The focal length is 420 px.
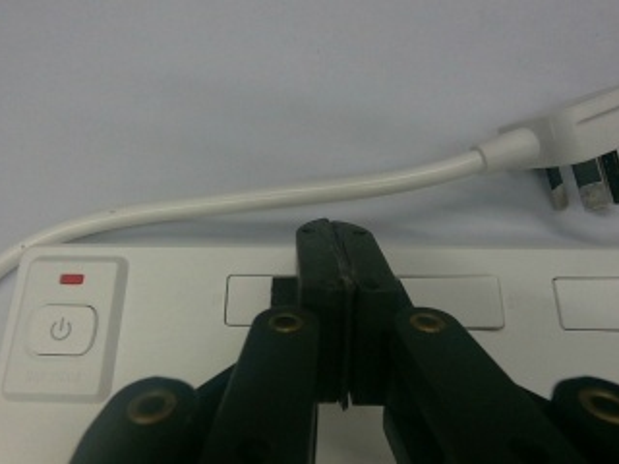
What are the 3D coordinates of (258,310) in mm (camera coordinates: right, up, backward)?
(-14, -21, -111)

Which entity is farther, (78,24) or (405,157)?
(78,24)

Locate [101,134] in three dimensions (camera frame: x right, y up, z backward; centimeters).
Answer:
(-8.1, 3.8, -16.0)

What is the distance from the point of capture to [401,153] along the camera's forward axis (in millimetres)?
156

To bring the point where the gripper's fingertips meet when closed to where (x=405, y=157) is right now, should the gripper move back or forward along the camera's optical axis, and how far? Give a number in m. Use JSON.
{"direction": "forward", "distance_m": 0.043}

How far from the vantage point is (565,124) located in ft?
0.393

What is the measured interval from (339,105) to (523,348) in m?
0.105

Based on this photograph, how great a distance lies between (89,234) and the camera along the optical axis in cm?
14.1

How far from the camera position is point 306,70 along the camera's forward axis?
16.9cm

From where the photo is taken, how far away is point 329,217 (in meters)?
0.148

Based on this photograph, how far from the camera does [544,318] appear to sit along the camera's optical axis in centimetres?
11.1

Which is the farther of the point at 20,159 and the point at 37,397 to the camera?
the point at 20,159

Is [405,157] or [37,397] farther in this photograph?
[405,157]

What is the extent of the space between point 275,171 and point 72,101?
90mm

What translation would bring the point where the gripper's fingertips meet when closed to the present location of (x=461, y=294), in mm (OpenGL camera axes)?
(36, -10, 0)

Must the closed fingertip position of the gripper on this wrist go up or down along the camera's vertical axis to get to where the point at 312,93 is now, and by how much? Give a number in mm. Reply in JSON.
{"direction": "up", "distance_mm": 61}

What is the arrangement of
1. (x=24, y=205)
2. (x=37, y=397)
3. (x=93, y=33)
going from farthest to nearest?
(x=93, y=33) > (x=24, y=205) > (x=37, y=397)

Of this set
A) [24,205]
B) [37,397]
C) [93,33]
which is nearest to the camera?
[37,397]

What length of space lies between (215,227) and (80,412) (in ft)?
0.226

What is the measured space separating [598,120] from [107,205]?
0.521 feet

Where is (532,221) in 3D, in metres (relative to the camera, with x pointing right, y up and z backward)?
(0.076, 0.004, -0.147)

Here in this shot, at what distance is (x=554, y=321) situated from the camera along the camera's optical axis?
111 mm

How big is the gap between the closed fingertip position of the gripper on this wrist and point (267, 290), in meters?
0.018

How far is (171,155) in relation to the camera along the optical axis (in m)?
0.157

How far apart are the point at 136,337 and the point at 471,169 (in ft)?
0.357

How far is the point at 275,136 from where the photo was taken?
15.9cm

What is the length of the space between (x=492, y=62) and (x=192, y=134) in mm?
121
